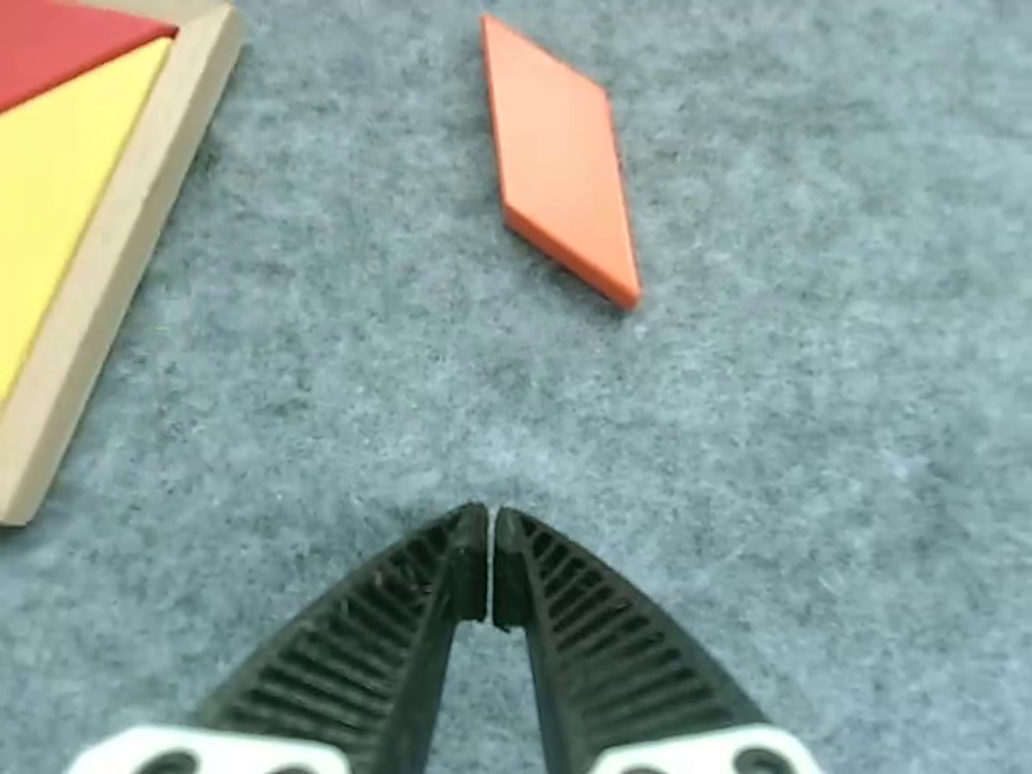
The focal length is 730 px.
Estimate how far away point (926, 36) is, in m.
0.171
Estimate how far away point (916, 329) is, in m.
0.151
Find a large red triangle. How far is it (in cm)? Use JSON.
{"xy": [52, 39], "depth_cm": 16.3}
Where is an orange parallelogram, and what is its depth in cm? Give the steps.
Location: (565, 202)
Edges: (499, 171), (616, 151)
Size in the image = sqrt((616 - 499)^2 + (171 - 151)^2) = 119 px
Actual size ≈ 2.5 cm
Distance = focal length * actual size / size in the image = 730 * 2.5 / 119 = 15.3 cm
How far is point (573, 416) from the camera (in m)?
0.149
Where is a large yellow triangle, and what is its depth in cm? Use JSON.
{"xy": [62, 137], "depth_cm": 15.7}
